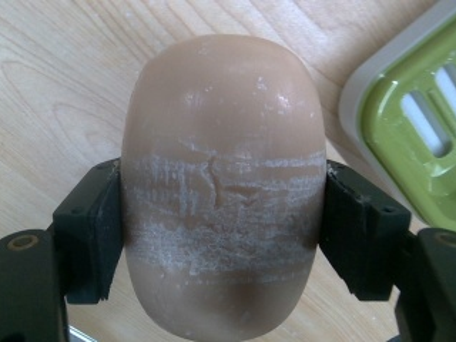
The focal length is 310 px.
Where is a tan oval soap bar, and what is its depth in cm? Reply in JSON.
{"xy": [223, 156], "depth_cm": 7.1}
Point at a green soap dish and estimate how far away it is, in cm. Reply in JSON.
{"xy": [422, 100], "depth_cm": 14.7}
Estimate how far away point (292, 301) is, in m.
0.09
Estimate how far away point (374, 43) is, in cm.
14.3
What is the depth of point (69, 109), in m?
0.16
